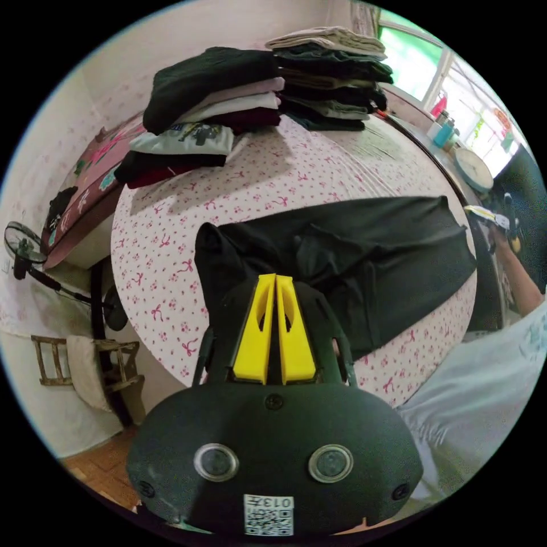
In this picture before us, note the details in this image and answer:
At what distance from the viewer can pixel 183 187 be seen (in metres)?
0.304

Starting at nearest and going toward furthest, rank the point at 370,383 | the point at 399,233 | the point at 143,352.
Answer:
the point at 370,383 → the point at 399,233 → the point at 143,352

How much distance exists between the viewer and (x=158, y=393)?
80.8cm

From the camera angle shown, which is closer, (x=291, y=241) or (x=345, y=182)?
(x=291, y=241)

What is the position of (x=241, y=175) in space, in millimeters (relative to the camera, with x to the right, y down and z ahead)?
(-76, -230, 313)

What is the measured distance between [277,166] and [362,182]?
21.2 cm

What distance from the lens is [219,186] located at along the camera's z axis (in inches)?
11.95

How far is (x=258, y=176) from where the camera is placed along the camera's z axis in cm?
31.3

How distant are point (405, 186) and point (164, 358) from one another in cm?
71.8

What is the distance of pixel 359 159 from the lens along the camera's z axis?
13.75 inches

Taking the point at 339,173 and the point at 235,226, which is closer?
the point at 235,226

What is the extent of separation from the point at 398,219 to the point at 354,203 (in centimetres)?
11.9

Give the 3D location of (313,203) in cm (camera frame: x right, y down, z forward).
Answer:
(7.5, -14.9, 29.6)

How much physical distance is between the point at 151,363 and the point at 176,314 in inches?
44.83

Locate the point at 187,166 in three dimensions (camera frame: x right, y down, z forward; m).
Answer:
(-0.203, -0.255, 0.282)

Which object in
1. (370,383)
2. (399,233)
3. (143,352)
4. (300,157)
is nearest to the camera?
(370,383)

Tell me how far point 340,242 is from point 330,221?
0.152 feet

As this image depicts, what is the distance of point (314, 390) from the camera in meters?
0.049

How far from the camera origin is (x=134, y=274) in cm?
24.8

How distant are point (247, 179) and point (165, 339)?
0.353m

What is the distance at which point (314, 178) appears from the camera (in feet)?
1.039

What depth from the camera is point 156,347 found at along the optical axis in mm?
218

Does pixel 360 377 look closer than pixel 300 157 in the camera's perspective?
Yes
